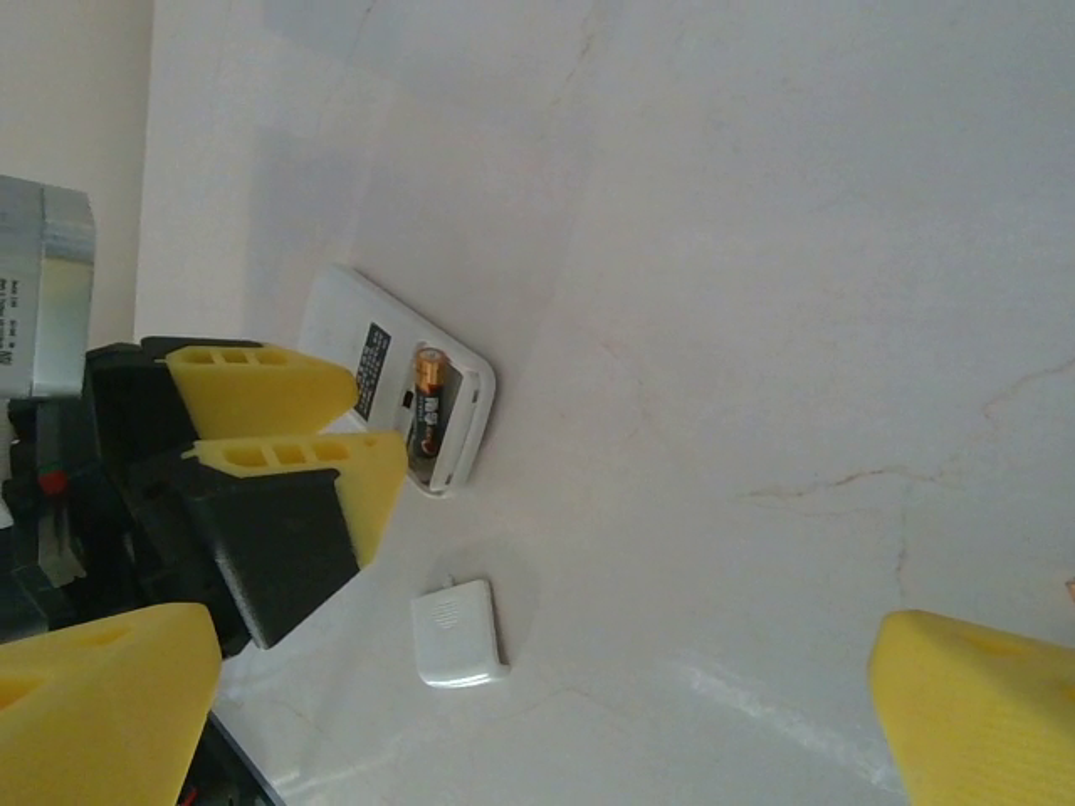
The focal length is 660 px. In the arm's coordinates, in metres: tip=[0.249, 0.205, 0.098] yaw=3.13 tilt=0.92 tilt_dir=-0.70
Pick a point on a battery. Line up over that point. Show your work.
Battery: pixel (430, 361)
Where the gripper would land: (806, 564)
Error right in the image ~ -0.127 m
Error up in the image ~ 0.057 m
Image right, in the arm's axes = (cos(yaw), sin(yaw)) = (cos(3.13), sin(3.13)) = (-1.000, 0.012)
Image up, in the arm's axes = (-sin(yaw), cos(yaw)) = (-0.012, -1.000)
Move = error right * image right + error up * image up = -0.127 * (-1.000, 0.012) + 0.057 * (-0.012, -1.000) = (0.126, -0.059) m
Goal = tip + move = (0.249, 0.205) + (0.126, -0.059) = (0.375, 0.146) m
Distance to move = sqrt(0.126**2 + (-0.059)**2) = 0.139 m
Already lined up (within 0.02 m)? 0.139 >= 0.02, so no
